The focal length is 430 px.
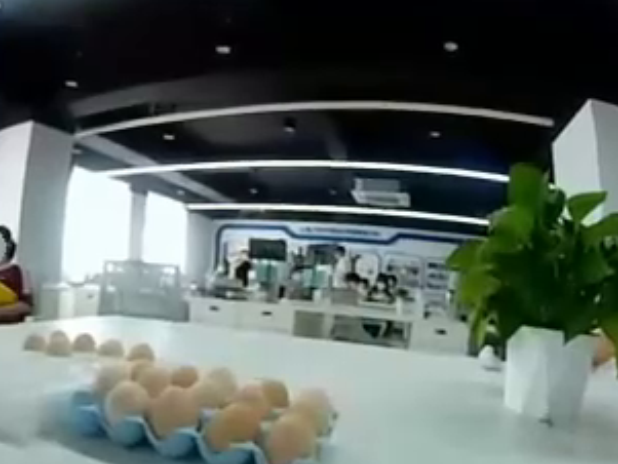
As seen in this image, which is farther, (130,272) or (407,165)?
(407,165)

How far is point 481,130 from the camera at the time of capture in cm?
425.8

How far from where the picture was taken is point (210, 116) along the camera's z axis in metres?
4.38

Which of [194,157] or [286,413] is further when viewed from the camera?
[194,157]

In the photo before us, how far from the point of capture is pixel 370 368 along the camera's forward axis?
833mm

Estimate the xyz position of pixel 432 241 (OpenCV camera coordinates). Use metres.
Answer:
(1.731, 0.077, 5.920)

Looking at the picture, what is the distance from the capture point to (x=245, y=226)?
19.090 feet

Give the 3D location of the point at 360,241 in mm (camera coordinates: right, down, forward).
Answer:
(703, 113, 5911)

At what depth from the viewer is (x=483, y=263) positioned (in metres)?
0.58

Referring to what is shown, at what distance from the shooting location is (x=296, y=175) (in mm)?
5737

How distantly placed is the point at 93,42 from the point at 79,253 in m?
2.98

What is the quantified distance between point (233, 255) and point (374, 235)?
6.406 ft

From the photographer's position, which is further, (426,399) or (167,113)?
(167,113)

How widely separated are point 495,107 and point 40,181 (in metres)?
4.58

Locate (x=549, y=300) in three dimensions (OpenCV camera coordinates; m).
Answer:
(0.322, 0.072, 0.507)

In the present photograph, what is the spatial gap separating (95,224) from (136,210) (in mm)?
575

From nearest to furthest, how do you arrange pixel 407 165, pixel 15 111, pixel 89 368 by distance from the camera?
pixel 89 368 < pixel 15 111 < pixel 407 165

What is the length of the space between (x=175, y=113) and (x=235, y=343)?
150.58 inches

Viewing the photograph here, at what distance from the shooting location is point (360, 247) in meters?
5.90

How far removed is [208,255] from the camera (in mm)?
5604

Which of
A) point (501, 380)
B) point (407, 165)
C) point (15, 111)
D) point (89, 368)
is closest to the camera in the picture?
point (89, 368)

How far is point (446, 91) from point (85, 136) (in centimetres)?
398.9

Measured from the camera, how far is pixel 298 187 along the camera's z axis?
19.084ft
